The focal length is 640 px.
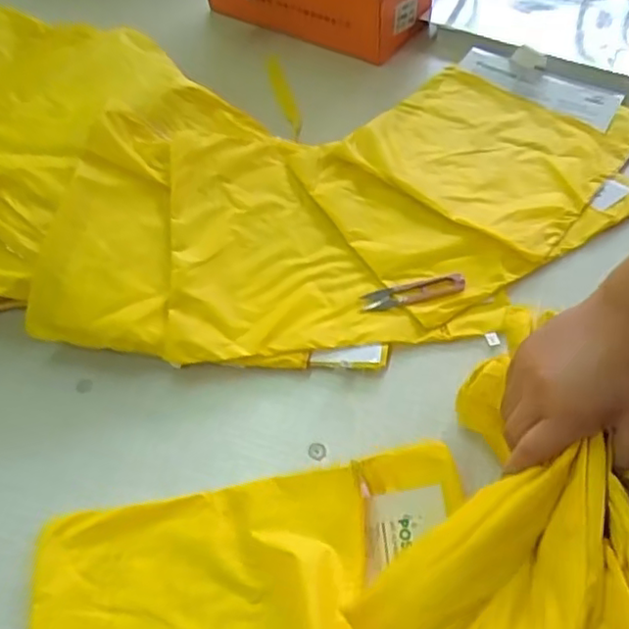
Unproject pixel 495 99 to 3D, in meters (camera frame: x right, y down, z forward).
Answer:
(0.228, -0.271, 0.792)

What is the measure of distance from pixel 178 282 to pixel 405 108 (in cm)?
37.2

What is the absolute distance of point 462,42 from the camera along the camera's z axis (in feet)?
2.819

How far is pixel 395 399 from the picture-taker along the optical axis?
1.794 ft

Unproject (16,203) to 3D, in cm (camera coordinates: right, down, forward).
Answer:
(-26.9, -10.1, 60.3)

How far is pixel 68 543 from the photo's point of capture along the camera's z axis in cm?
48.6

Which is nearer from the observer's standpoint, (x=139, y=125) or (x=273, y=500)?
(x=273, y=500)

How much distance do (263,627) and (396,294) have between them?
30.4 cm

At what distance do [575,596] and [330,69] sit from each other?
0.760 metres

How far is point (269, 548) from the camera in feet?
1.536

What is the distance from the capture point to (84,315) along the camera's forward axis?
1.873 ft

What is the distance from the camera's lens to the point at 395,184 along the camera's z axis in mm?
682

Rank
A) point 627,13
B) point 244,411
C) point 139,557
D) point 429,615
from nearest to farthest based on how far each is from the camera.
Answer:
point 429,615 < point 139,557 < point 244,411 < point 627,13

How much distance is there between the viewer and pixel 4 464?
546 millimetres

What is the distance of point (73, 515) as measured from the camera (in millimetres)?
497

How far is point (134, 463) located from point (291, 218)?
0.282 m

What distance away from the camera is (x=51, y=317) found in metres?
0.572

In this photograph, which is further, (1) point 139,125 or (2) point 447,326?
(1) point 139,125

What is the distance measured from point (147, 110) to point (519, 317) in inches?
17.29

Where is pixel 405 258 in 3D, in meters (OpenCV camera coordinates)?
(0.090, -0.056, 0.630)

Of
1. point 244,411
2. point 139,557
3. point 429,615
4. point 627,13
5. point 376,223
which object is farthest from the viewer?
point 627,13

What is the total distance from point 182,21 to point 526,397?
2.993 feet

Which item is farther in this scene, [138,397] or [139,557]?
[138,397]
